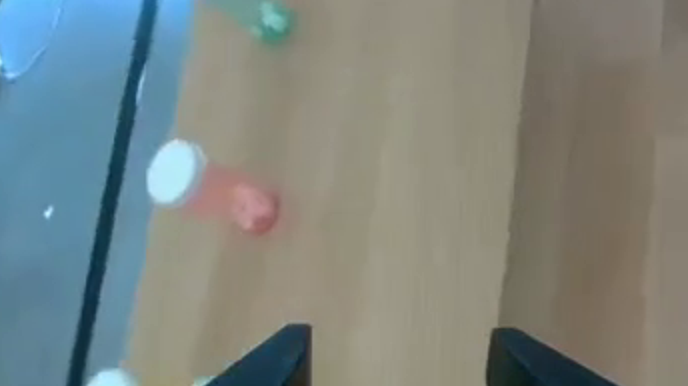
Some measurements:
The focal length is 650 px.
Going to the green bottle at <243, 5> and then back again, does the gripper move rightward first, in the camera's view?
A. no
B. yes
A
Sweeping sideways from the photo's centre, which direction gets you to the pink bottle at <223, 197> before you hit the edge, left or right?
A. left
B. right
A
